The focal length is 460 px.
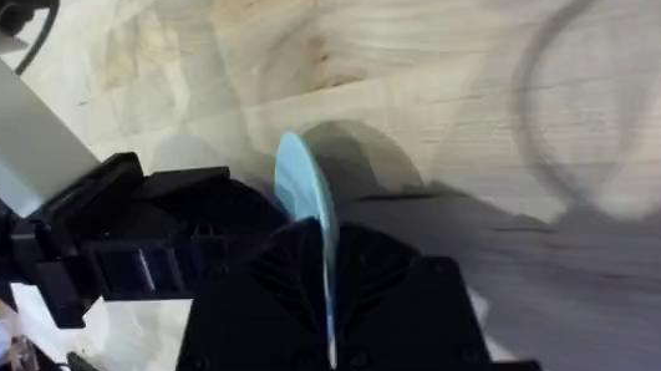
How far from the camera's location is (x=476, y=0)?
17.2cm

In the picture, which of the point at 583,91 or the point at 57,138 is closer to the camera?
the point at 583,91

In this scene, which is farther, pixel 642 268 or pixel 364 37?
pixel 364 37

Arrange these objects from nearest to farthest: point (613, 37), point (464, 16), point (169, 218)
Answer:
point (613, 37) → point (464, 16) → point (169, 218)

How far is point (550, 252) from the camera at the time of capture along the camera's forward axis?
6.80 inches

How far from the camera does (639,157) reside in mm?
147

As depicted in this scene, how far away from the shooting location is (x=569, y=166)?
16.2 cm

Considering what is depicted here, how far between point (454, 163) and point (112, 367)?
0.632 m

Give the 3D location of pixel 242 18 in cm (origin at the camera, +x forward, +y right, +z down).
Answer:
(26.9, -5.2, -9.9)

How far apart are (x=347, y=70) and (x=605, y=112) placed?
11.4 cm

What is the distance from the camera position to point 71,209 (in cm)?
22.6

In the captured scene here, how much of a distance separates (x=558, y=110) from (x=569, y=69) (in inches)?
0.55

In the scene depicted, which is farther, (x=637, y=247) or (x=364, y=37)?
(x=364, y=37)

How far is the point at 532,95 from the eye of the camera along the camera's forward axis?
0.165 metres

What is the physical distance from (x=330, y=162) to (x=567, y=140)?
0.388 feet

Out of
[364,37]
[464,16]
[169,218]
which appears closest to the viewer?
[464,16]

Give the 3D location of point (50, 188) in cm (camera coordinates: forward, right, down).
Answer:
(24.0, -14.9, 0.2)

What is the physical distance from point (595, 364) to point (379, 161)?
12.1 cm

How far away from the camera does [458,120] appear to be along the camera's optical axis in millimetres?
187

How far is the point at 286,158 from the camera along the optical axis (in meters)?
0.235

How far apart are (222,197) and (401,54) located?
5.14 inches

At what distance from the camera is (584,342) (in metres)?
0.171

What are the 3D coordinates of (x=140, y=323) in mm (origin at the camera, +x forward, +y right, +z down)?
(517, -218, 158)
